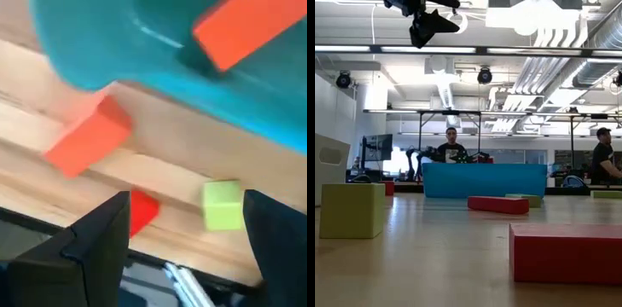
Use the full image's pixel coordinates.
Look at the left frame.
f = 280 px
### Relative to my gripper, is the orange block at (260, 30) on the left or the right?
right

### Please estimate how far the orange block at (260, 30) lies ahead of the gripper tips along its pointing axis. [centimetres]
5.4

